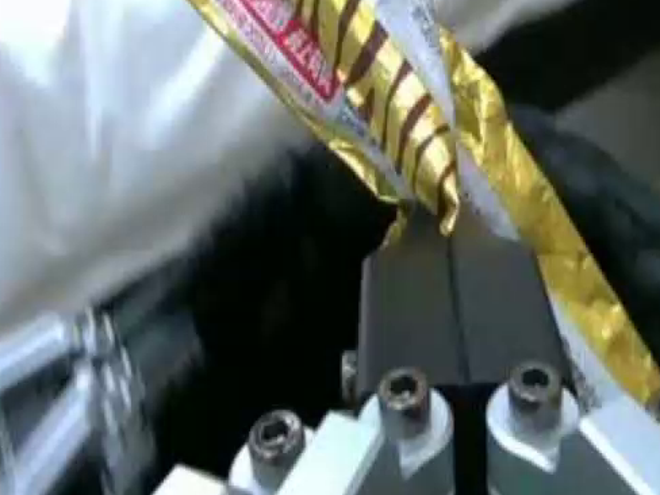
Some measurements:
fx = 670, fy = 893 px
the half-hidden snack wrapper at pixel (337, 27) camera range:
5.6 in
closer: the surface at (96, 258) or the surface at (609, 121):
The surface at (96, 258)
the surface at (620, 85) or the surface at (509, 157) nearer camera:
The surface at (509, 157)
